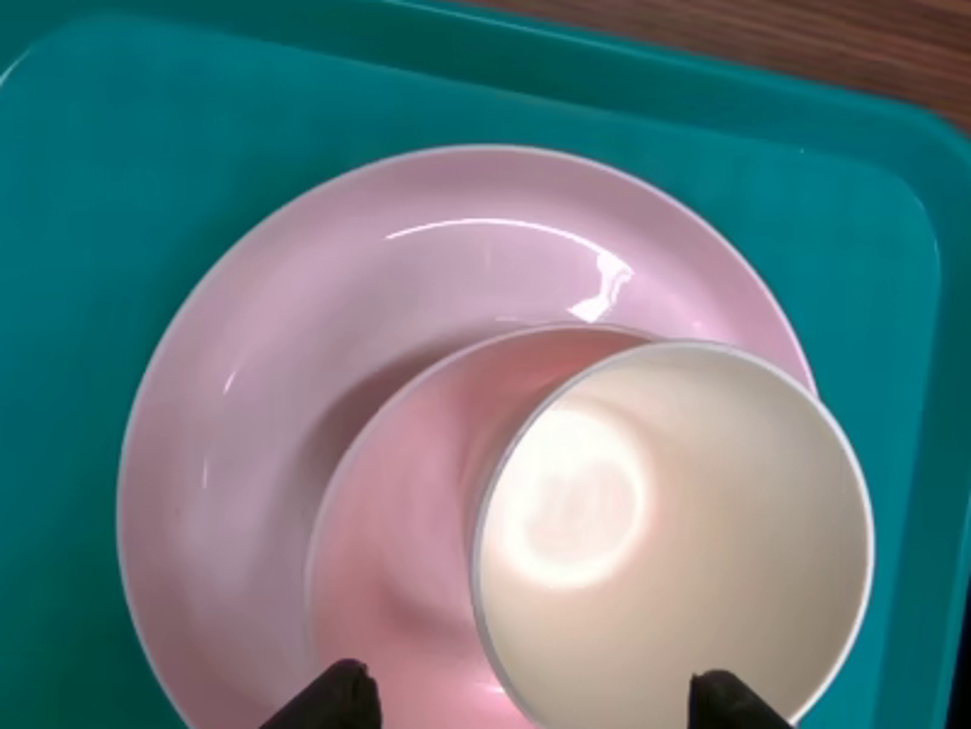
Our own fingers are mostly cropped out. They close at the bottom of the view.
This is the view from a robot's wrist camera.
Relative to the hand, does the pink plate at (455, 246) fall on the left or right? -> left
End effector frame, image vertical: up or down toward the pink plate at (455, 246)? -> up
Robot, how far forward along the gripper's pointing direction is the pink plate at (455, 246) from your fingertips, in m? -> approximately 0.138 meters
